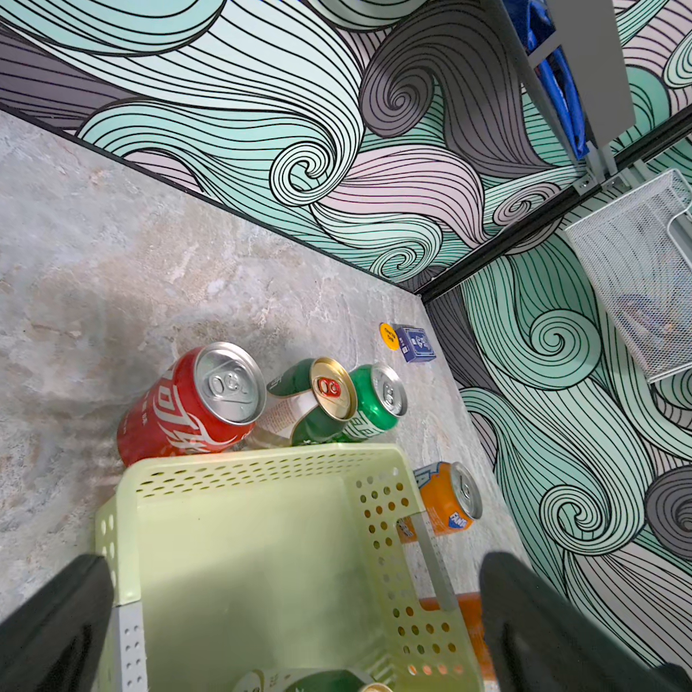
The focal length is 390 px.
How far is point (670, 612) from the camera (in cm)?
61.6
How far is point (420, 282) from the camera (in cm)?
89.9
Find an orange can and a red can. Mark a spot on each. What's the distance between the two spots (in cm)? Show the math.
Orange can: pixel (448, 488), depth ≈ 37.7 cm
Red can: pixel (195, 414), depth ≈ 23.1 cm
Offset in the image plane ≈ 22.8 cm
Depth offset = 37.7 − 23.1 = 14.6 cm
Straight-line distance = √(offset in the image plane² + depth offset²) = √(22.8² + 14.6²) = 27.1 cm
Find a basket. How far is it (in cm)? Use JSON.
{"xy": [252, 551], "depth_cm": 33.0}
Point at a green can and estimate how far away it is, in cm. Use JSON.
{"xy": [383, 402], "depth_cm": 36.4}
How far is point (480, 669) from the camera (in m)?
0.336
